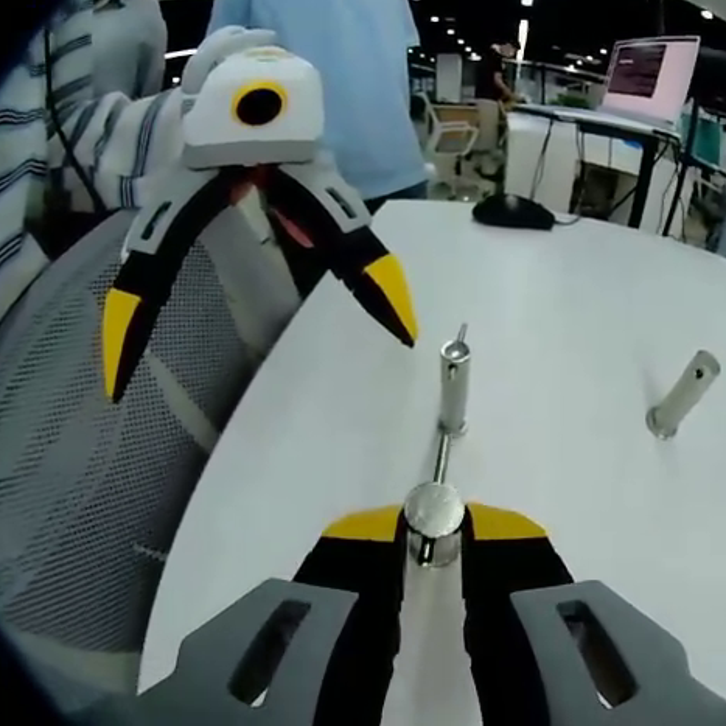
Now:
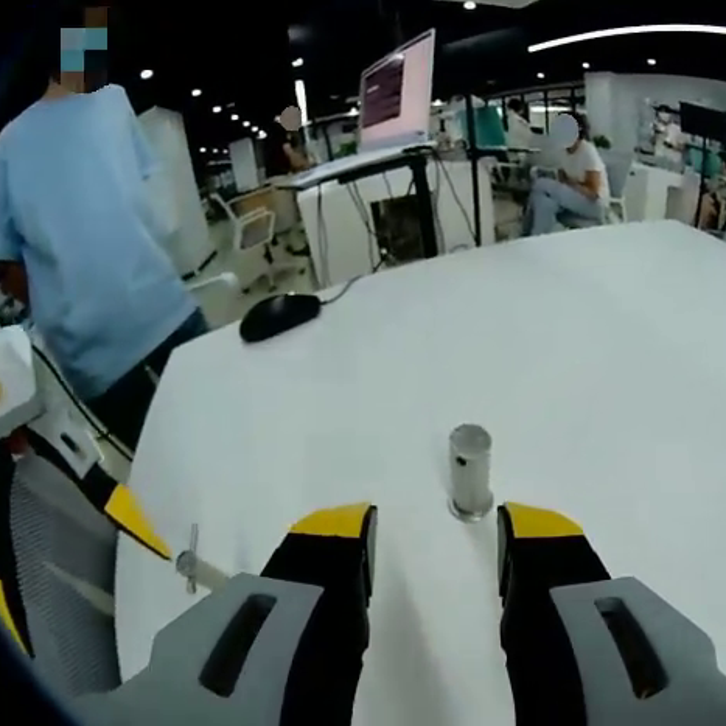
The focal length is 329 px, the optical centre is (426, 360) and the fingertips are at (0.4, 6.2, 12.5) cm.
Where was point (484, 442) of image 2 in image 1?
[714, 368]
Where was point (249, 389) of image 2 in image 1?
[480, 259]
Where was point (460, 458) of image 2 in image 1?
[699, 371]
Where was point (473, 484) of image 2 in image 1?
[686, 401]
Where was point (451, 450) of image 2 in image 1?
[694, 361]
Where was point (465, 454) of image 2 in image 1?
[706, 369]
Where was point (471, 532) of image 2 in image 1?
[660, 449]
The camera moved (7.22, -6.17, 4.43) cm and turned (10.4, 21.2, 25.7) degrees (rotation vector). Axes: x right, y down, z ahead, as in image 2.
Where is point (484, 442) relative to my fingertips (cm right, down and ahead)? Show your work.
In image 1: (714, 368)
Lens distortion: too large to triangulate
Estimated depth ~ 14.0 cm
Right of the camera ~ 2.6 cm
Down from the camera ~ 3.6 cm
From the fingertips = (right, down, depth) - fingertips = (2.6, 3.6, 14.0) - (0.4, 6.2, 12.5) = (2.2, -2.6, 1.5) cm
Between the fingers? no
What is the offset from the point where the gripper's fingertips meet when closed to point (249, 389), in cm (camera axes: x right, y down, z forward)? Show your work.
In image 1: (480, 259)
Lens distortion: too large to triangulate
Estimated depth ~ 29.3 cm
Right of the camera ~ -17.6 cm
Down from the camera ~ 2.9 cm
From the fingertips = (right, down, depth) - fingertips = (-17.6, 2.9, 29.3) - (0.4, 6.2, 12.5) = (-18.0, -3.3, 16.8) cm
Between the fingers? no
